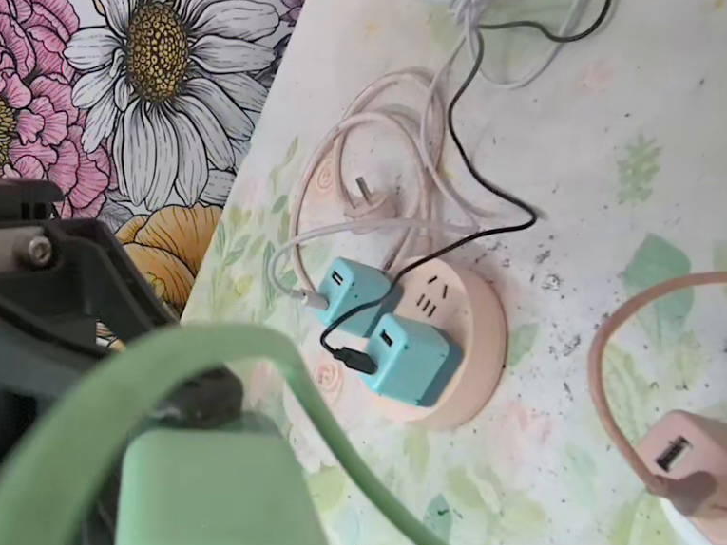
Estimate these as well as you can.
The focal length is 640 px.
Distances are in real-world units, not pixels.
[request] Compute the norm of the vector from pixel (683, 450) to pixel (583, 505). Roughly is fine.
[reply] 11 centimeters
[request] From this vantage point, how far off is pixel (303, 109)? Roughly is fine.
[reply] 66 centimeters
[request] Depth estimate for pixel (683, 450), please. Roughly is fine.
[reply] 26 centimeters
